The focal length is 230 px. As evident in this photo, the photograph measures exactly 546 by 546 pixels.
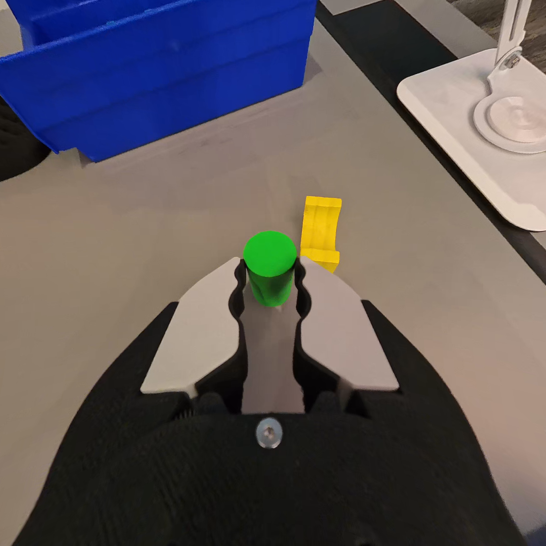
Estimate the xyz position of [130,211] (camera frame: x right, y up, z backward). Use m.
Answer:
(-0.148, 0.063, -0.237)

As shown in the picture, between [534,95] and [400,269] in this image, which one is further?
[534,95]

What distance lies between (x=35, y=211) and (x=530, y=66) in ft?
1.914

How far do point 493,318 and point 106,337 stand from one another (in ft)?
1.062

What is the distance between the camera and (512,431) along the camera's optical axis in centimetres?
16.2

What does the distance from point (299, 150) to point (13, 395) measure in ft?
1.117

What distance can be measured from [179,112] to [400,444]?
1.046 feet

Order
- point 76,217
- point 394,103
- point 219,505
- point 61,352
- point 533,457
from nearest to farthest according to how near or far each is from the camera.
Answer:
point 219,505
point 533,457
point 61,352
point 76,217
point 394,103

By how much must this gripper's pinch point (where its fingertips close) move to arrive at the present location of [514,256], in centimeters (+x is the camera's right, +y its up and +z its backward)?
(21.6, 0.8, -5.8)

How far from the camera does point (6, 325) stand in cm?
20.3

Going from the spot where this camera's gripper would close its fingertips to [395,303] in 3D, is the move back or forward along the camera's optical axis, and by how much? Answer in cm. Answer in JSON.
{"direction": "forward", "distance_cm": 5.0}

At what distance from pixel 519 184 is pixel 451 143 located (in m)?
0.075

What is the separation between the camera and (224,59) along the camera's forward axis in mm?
221

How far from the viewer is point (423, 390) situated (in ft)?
0.205

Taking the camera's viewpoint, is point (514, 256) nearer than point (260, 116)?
Yes

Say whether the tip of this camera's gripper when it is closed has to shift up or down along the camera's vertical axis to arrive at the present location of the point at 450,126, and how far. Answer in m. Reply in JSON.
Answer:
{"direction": "up", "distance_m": 0.153}

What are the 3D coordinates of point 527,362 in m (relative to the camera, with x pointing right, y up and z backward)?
(0.196, -0.068, -0.176)

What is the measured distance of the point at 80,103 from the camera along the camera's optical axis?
204 millimetres

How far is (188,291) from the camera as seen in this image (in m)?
0.100

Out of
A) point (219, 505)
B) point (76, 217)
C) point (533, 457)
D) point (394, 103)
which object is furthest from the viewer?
point (394, 103)

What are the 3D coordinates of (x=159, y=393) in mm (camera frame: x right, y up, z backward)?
(-31, -32, -62)

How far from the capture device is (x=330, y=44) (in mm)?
310

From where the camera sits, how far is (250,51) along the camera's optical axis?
224mm

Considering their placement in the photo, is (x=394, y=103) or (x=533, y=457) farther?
(x=394, y=103)

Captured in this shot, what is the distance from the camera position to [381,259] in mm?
209

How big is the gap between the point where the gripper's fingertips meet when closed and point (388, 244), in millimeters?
130
